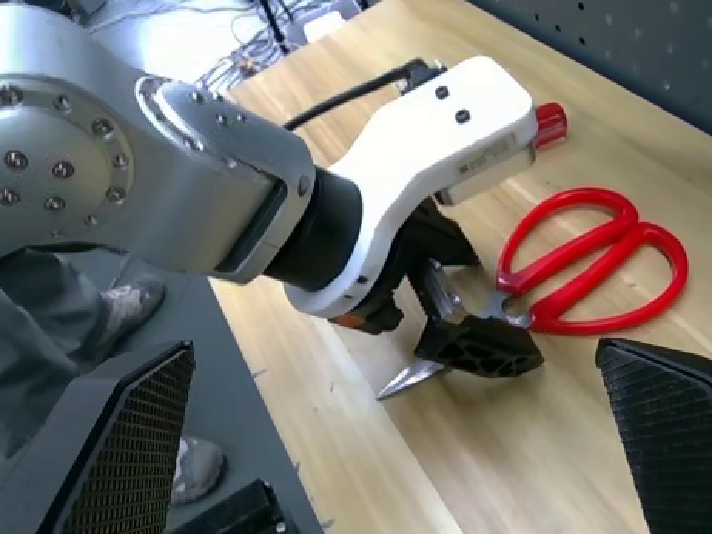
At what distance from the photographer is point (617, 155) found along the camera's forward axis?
0.353 metres

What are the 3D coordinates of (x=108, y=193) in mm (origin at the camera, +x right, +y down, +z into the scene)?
(-75, -22, 184)

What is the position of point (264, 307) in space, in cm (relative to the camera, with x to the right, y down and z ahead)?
(-5.7, 2.6, 37.4)

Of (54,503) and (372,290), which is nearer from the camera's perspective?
(54,503)

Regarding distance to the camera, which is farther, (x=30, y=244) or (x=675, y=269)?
(x=675, y=269)

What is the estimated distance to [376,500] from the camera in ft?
0.899

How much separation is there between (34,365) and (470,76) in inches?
34.12

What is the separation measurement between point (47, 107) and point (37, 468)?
12.8cm

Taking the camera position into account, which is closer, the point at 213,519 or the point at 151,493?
the point at 151,493

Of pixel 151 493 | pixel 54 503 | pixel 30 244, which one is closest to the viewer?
pixel 54 503

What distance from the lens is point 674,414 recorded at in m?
0.082

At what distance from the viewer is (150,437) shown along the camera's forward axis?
7.9 centimetres

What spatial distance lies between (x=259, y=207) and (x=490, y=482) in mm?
156

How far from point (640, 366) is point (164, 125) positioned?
14.8 centimetres

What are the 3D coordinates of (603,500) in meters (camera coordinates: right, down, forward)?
(0.100, 0.094, 0.242)

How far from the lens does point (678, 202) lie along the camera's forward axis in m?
0.318

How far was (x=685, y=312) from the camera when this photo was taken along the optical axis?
27.9cm

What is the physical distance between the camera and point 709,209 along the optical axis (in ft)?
1.015

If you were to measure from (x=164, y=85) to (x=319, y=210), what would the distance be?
0.069 meters

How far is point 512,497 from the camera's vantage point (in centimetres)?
25.6

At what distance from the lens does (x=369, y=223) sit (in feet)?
0.765

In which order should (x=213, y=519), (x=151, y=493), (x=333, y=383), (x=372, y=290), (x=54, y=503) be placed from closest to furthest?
(x=54, y=503) < (x=151, y=493) < (x=372, y=290) < (x=333, y=383) < (x=213, y=519)

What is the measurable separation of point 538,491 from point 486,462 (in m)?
0.026
